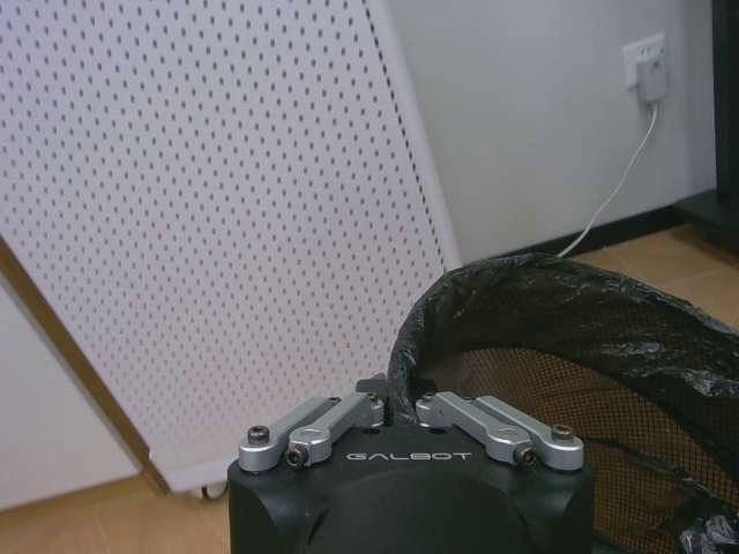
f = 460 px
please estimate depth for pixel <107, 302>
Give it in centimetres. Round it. 63 centimetres
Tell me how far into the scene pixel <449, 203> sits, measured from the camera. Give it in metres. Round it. 1.11 metres
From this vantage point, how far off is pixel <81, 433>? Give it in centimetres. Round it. 77 centimetres
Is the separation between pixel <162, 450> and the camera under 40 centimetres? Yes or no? No
